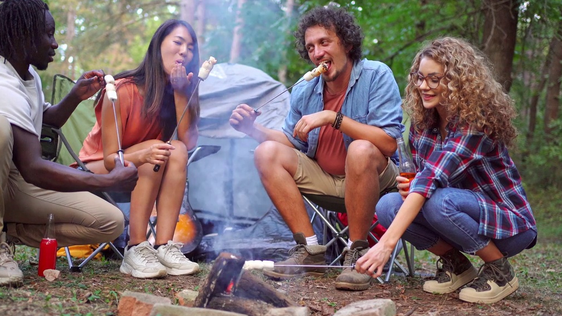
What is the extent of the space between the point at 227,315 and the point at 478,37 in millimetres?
6140

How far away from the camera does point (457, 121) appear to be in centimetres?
264

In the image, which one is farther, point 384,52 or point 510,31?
point 384,52

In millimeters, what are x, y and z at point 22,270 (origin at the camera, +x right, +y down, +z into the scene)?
(-1365, 592, 2988)

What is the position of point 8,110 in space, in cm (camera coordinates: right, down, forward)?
(-118, -20, 245)

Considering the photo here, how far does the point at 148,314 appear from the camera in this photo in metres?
2.10

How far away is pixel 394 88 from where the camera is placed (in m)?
3.32

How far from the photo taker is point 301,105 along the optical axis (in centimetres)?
361

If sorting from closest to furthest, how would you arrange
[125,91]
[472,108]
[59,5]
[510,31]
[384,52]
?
[472,108] → [125,91] → [510,31] → [384,52] → [59,5]

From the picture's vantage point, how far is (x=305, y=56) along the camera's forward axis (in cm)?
369

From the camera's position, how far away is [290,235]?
401 centimetres

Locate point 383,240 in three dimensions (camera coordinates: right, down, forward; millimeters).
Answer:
(429, 346, 2375)

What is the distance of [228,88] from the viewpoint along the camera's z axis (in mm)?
4607

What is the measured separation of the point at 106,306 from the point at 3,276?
19.5 inches

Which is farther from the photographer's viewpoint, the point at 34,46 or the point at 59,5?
the point at 59,5

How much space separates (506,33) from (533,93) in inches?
197

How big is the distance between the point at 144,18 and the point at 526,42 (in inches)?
466

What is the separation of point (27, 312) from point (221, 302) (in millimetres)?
713

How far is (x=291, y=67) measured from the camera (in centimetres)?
1179

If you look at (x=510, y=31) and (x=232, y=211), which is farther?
(x=510, y=31)

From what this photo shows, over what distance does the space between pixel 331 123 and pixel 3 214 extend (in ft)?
5.51

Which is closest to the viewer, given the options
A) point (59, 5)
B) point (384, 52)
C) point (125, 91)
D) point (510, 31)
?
point (125, 91)

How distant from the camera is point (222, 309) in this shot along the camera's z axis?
7.40 feet
